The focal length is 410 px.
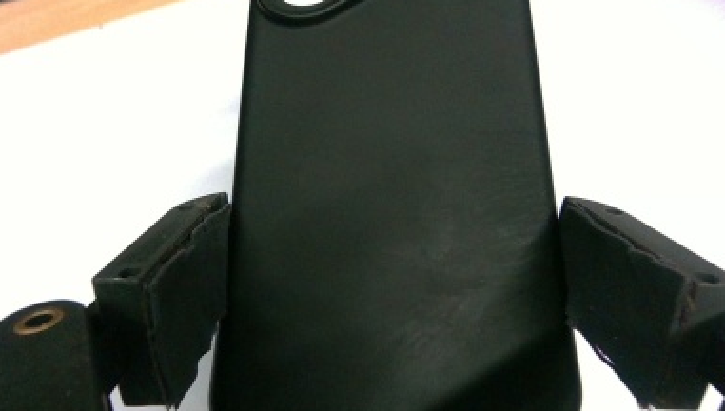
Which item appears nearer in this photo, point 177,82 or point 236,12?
point 177,82

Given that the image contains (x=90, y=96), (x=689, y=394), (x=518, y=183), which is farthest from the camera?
(x=90, y=96)

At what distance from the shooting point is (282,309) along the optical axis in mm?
80

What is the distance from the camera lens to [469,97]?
9.1cm

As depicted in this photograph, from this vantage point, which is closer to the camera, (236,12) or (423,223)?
(423,223)

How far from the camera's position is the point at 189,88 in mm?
229

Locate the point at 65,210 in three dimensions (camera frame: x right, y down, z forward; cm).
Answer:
(-13.8, 0.2, 18.8)

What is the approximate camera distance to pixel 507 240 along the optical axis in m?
0.084

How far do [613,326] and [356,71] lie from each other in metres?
0.071

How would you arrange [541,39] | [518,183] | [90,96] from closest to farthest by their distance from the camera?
[518,183] < [90,96] < [541,39]

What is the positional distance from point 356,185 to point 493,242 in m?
0.030

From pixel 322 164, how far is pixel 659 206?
0.589 ft

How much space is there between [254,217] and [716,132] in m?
0.247

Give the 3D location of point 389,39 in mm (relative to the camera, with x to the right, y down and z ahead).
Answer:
(6, -38, 94)

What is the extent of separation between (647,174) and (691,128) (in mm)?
44

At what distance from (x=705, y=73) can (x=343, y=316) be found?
27.3 cm

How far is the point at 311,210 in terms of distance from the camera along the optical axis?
8.5cm

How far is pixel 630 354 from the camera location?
0.069 m

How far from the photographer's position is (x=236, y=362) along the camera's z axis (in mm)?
79

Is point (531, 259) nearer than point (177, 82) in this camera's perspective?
Yes

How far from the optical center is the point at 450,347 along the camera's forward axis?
0.079m

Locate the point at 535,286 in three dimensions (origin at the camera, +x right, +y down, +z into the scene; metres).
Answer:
(0.034, 0.016, 0.082)

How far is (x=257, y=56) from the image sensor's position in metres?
0.095
